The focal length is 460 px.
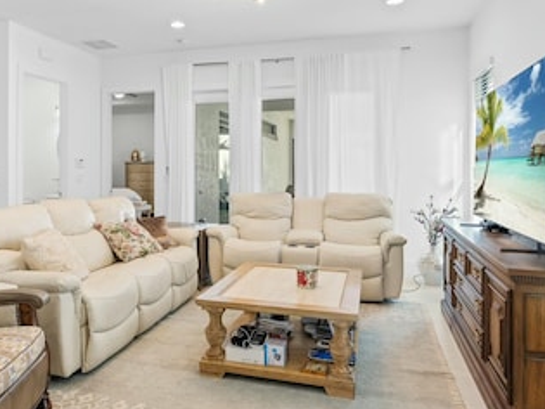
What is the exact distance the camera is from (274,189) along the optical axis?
22.6ft

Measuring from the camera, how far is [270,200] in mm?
5097

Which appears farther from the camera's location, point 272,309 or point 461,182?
point 461,182

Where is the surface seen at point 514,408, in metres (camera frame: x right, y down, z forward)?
(1.04, 0.87, 2.20)

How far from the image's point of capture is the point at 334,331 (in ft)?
8.64

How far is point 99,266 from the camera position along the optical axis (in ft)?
11.5

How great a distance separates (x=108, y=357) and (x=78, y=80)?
4213 mm

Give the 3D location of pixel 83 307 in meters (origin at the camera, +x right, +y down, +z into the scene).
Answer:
(-1.11, 0.59, 2.63)

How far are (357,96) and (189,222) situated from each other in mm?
2668

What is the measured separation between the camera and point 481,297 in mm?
2688

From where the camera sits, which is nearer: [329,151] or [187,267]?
[187,267]

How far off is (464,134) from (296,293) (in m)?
3.52

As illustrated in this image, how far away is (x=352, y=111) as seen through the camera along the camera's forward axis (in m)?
5.61

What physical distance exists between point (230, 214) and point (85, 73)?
2.90m

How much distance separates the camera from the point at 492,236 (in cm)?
313

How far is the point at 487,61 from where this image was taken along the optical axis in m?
4.46

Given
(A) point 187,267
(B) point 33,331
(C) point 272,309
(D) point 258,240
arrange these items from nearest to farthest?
(B) point 33,331 → (C) point 272,309 → (A) point 187,267 → (D) point 258,240

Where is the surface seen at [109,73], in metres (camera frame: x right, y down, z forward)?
(-2.34, -1.88, 6.29)

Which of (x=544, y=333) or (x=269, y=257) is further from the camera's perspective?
(x=269, y=257)

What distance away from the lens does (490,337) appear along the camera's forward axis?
2.55m

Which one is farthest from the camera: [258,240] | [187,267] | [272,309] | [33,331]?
[258,240]

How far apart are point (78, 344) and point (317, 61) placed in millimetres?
4291

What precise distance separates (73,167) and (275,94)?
2.79 m
